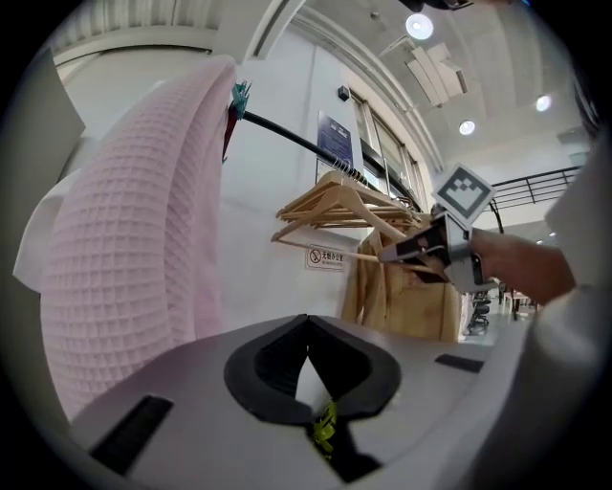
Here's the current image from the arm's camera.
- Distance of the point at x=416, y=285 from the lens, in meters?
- 0.487 meters
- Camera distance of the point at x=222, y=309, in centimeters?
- 43.0 centimeters
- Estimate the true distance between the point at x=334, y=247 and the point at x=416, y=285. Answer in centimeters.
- 42.1 centimeters
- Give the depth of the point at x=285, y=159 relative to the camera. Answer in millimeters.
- 626 millimeters
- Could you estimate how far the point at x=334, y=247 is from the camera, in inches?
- 29.3 inches
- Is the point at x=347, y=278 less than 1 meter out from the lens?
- yep
